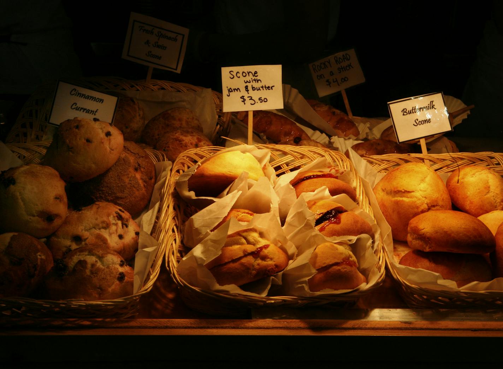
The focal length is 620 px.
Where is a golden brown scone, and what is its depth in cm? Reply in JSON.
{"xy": [450, 265], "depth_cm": 73.6}
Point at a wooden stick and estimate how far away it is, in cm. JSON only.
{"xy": [250, 127], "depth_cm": 94.6}
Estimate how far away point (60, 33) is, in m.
1.377
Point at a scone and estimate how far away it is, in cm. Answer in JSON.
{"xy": [96, 231], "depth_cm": 75.1}
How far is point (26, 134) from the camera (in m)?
0.984
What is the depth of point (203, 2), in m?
1.315
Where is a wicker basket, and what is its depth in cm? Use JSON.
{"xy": [45, 95], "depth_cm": 101.1}
